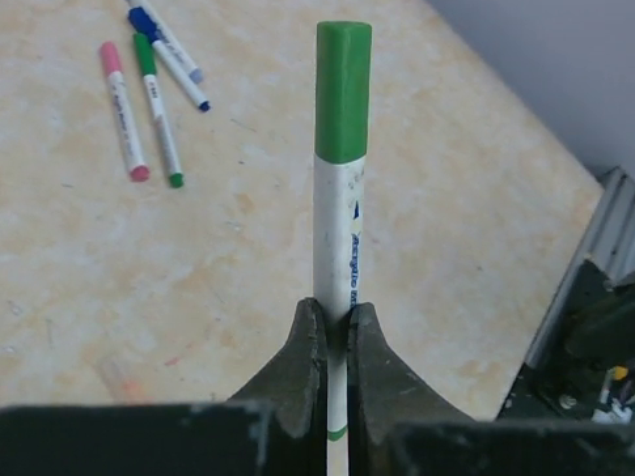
width of the green cap @ (x=342, y=60)?
(1) 0.5 in
(2) 4.1 in
(3) 2.0 in
(4) 1.0 in
(1) 0.5 in
wondering how long the green cap @ (x=342, y=60) is
(1) 1.2 in
(2) 0.6 in
(1) 1.2 in
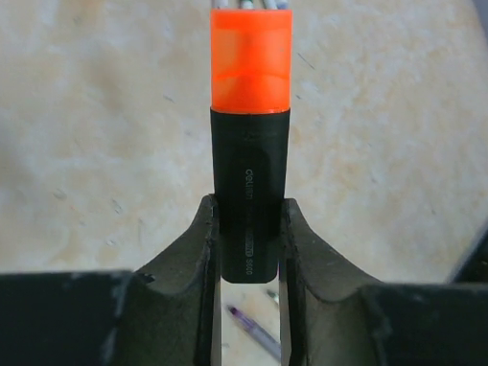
width of the orange-capped highlighter @ (x=250, y=39)?
(1) 1.0 in
(2) 2.1 in
(1) 1.0 in
